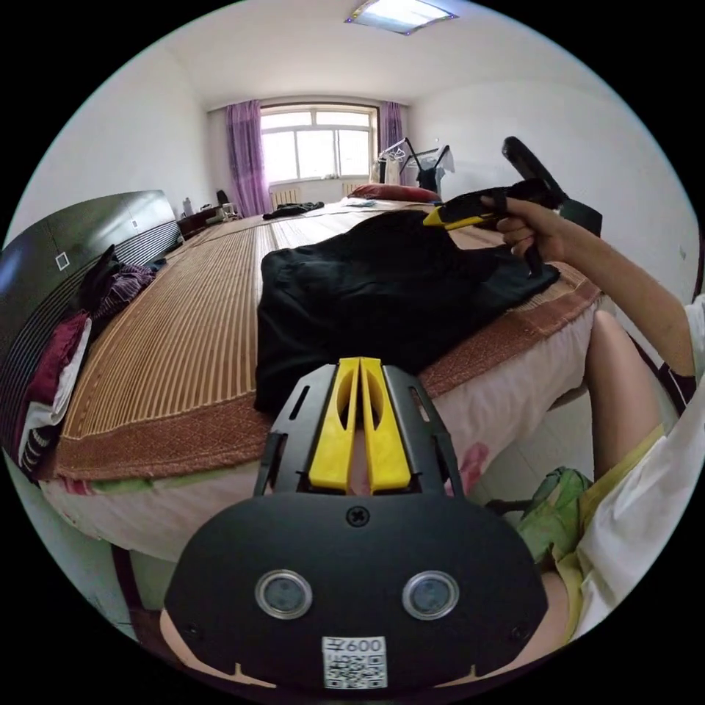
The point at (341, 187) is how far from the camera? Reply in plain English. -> Around 495cm.
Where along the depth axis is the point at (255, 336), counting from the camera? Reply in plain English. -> Close to 39cm.
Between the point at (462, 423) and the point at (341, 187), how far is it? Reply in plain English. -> Straight line: 702cm.
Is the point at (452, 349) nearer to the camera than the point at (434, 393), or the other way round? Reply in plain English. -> Pretty sure it's the point at (434, 393).
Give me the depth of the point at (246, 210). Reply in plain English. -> The point at (246, 210) sits about 449cm away.
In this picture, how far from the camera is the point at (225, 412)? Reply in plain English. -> 27cm from the camera.
